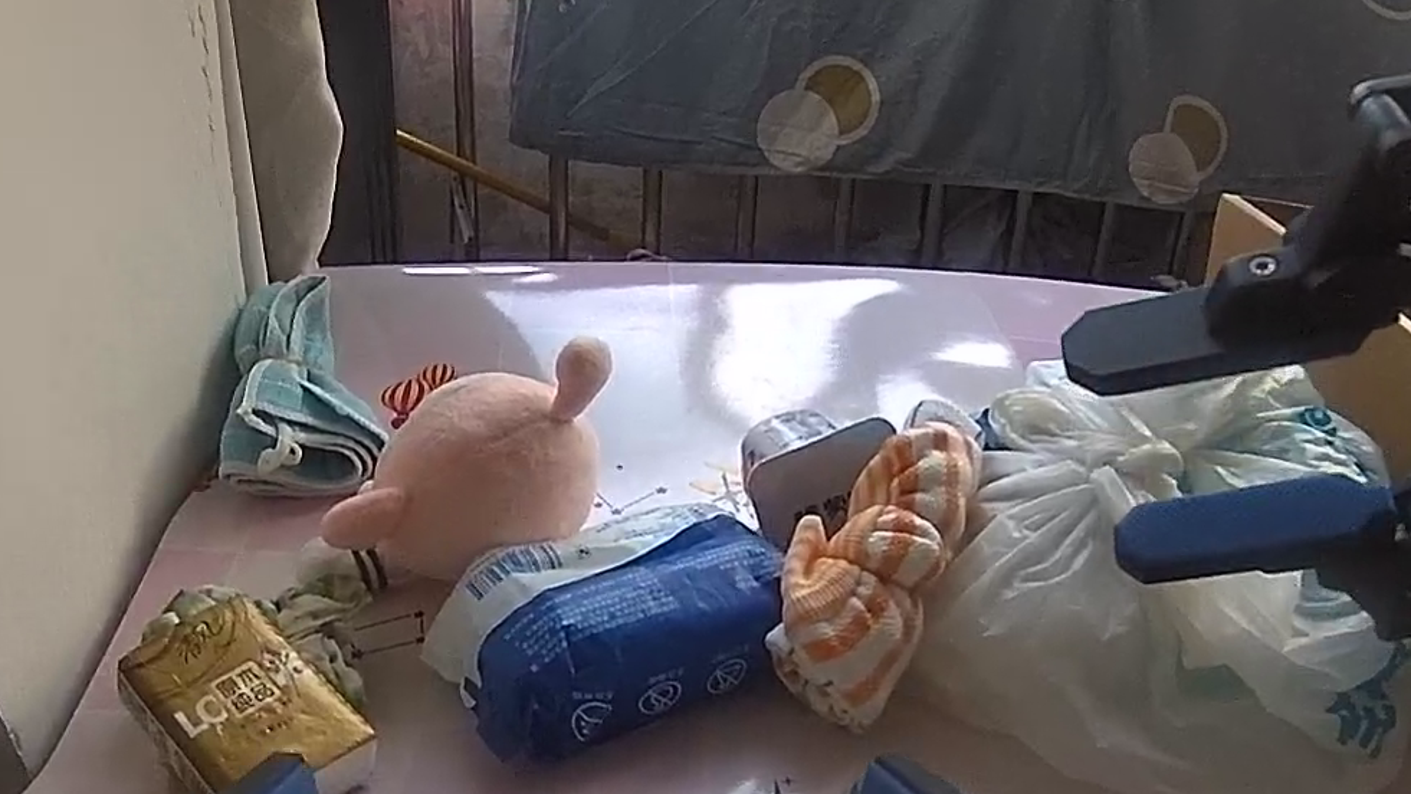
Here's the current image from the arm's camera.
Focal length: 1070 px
1. Treating the picture as a map oriented with north at the top, which is further south: the gold tissue pack at (222, 692) or the pink plush toy?
the gold tissue pack
2. If x-coordinates increased from the right edge toward the left edge, would the pink plush toy have a lower x-coordinate than the gold tissue pack at (222, 692)?
yes
